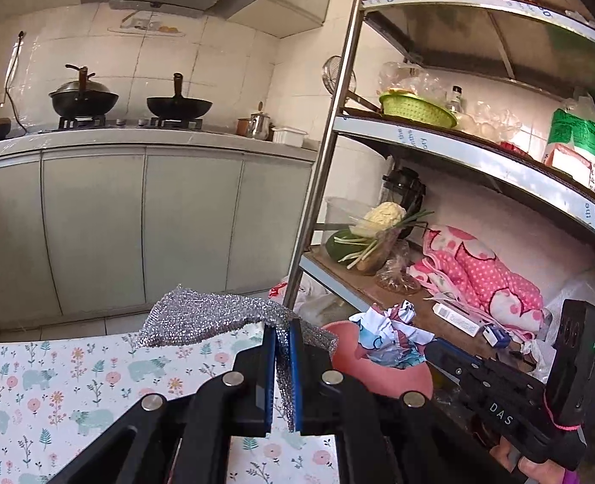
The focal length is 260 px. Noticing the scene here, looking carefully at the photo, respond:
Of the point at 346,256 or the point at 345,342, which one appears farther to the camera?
the point at 346,256

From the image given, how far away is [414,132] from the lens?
1.563 ft

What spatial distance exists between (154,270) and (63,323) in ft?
1.659

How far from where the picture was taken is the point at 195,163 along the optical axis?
3.002 feet

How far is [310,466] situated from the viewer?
229 millimetres

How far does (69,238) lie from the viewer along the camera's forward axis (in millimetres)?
682

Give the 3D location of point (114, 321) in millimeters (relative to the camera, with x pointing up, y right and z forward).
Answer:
(-333, -798, 907)

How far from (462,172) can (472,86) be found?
327mm

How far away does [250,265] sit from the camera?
1.285 metres

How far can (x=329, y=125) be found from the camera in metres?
0.648

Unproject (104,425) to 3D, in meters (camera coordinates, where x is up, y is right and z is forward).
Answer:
(-0.217, -0.232, 0.193)

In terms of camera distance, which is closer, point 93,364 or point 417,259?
point 93,364

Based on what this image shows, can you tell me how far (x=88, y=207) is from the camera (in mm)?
702

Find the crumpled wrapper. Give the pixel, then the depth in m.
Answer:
(391,338), 0.204 m

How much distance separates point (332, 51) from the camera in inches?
44.34

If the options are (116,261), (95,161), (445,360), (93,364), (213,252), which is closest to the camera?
(445,360)

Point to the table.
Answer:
(51, 398)

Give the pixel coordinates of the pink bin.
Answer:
(386, 378)

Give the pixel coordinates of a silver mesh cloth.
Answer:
[209, 318]

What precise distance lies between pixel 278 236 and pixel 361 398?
1.265 m

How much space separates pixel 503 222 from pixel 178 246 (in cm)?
119.3
